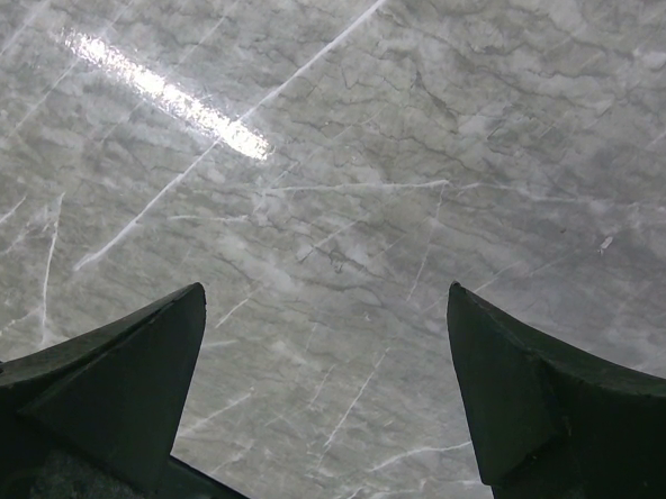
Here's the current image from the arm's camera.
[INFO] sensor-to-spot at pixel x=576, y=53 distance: 18.5 centimetres
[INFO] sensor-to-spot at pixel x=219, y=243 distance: 24.9 centimetres
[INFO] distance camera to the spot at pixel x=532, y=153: 20.3 centimetres
